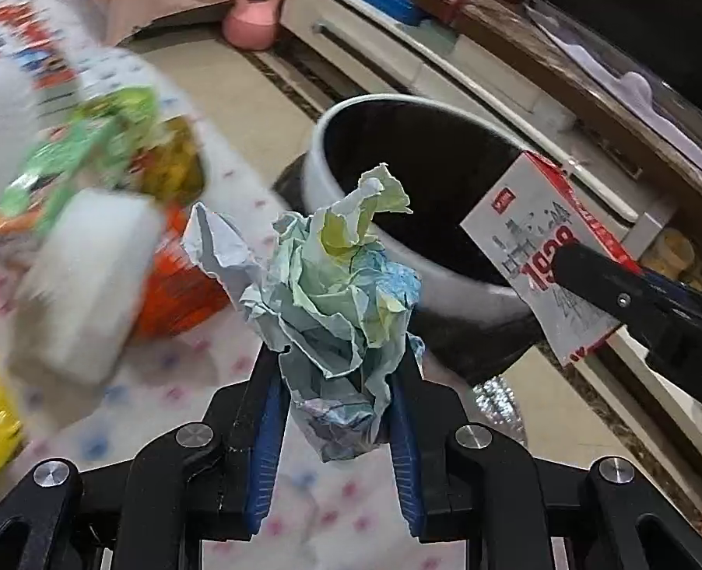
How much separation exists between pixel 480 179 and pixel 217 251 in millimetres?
326

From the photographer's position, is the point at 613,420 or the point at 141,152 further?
the point at 613,420

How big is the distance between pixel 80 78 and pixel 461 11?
0.848m

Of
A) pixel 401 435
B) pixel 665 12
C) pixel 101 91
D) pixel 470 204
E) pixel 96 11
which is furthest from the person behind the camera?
pixel 96 11

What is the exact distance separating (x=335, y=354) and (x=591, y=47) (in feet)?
3.551

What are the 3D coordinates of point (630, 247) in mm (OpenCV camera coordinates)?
(534, -56, 806)

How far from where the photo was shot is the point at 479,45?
87.8 centimetres

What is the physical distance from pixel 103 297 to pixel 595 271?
185 millimetres

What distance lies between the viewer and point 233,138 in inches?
42.31

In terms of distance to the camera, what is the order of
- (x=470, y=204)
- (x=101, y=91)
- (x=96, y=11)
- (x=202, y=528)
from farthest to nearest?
(x=96, y=11) > (x=470, y=204) > (x=101, y=91) > (x=202, y=528)

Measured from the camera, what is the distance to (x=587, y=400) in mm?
873

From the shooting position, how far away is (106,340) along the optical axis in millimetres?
173

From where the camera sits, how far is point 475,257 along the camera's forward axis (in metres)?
0.406

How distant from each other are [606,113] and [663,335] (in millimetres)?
795

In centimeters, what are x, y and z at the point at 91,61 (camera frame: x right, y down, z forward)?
(-21.4, -17.9, 32.2)

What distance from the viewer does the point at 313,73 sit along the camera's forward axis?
53.45 inches

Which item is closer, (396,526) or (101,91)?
(396,526)

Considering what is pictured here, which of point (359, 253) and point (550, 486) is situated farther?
point (359, 253)

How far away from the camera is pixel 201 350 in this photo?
21.5cm

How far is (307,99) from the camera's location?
1.275 metres

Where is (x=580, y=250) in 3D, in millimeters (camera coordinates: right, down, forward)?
(86, -11, 165)

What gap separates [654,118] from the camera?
0.742 meters

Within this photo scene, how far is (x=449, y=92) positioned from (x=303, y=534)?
3.195 ft
